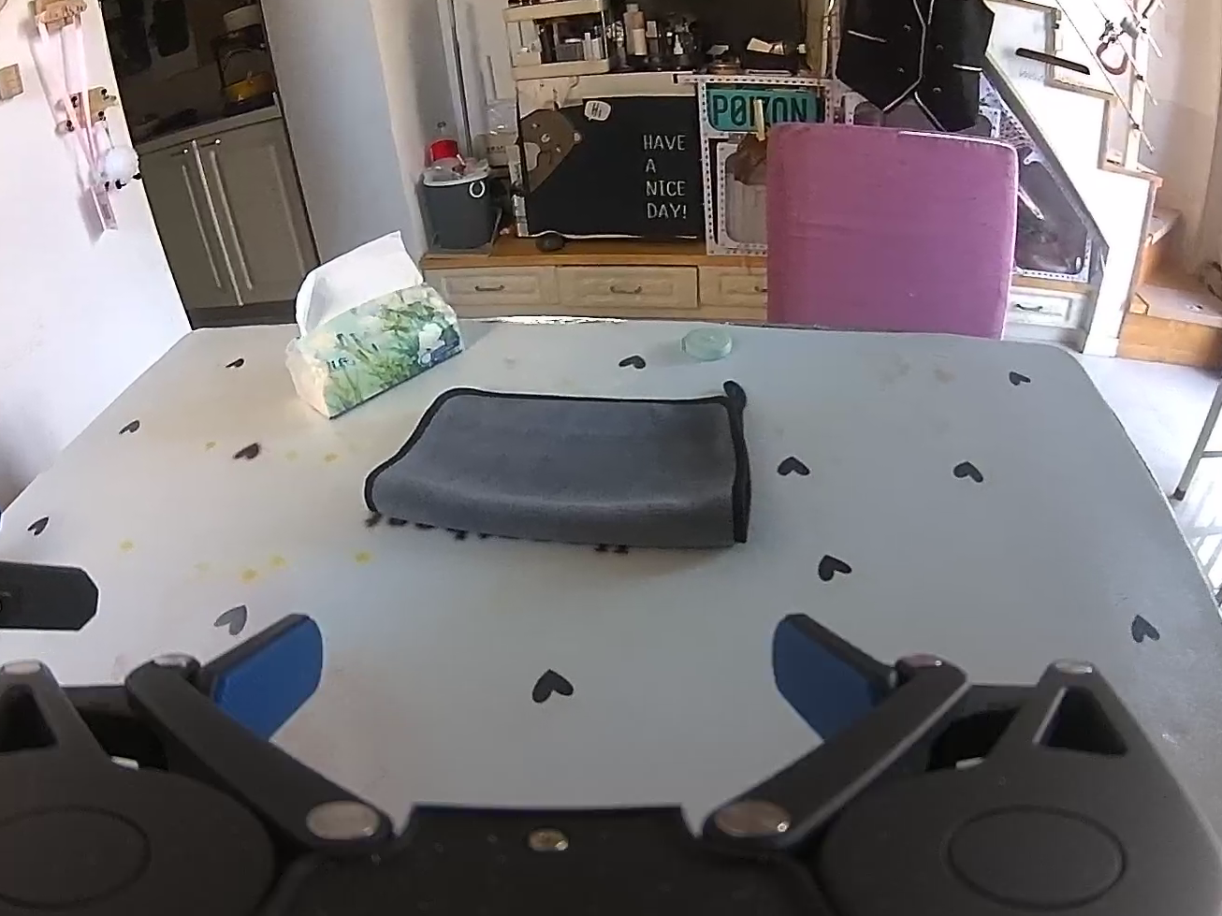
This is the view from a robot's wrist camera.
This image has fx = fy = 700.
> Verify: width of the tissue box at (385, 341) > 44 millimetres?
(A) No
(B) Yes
(B)
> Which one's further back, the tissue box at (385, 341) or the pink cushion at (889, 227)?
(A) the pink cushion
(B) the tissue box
(A)
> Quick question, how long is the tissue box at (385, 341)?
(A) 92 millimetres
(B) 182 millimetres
(B)
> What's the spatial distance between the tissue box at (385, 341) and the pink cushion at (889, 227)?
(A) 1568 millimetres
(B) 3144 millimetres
(A)
